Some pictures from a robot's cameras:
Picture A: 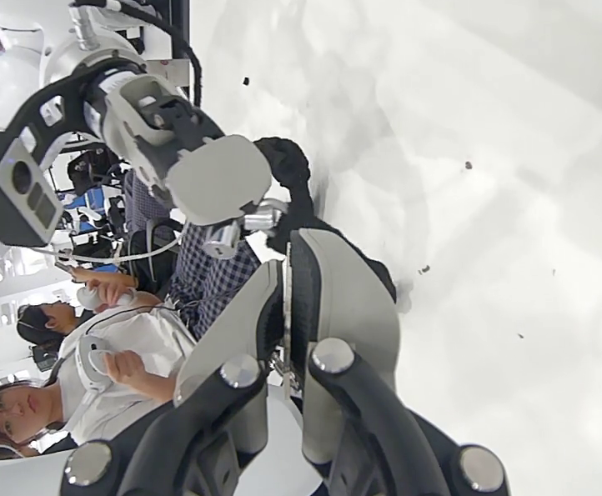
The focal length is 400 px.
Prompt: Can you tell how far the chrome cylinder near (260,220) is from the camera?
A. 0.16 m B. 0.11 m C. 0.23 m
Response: C

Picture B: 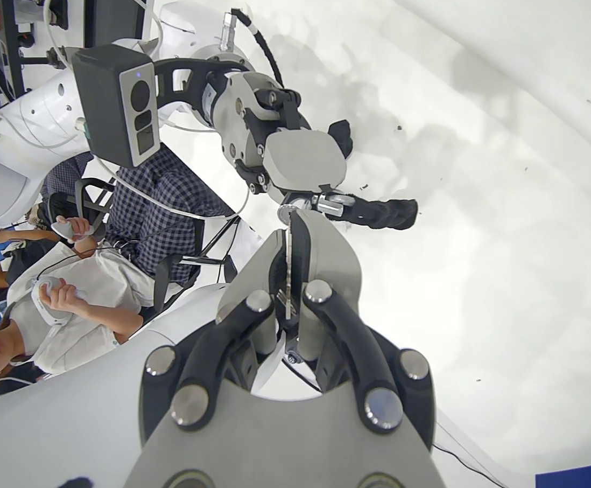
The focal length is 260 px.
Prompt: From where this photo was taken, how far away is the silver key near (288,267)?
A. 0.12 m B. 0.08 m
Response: A

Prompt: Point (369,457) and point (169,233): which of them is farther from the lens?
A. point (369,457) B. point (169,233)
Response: B

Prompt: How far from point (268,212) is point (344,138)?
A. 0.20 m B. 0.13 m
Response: A

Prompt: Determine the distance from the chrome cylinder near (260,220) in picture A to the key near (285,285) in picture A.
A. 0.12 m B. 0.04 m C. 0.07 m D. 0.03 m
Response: A

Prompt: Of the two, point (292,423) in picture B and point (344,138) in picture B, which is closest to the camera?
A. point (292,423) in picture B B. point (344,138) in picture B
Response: A

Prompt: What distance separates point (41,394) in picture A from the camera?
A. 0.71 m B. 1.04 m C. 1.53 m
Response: B

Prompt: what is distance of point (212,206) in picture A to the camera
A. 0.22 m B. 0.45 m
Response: A

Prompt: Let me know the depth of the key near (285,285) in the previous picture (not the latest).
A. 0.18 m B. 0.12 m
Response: B

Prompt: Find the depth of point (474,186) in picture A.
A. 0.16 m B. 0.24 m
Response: B

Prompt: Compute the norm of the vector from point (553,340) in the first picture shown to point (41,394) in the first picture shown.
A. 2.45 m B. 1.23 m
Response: B

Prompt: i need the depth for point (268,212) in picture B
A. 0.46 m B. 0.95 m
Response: A

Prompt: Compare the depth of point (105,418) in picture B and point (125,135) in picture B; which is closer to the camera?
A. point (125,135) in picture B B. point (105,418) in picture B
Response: A

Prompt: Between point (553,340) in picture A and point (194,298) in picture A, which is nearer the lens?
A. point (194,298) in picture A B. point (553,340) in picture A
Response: B

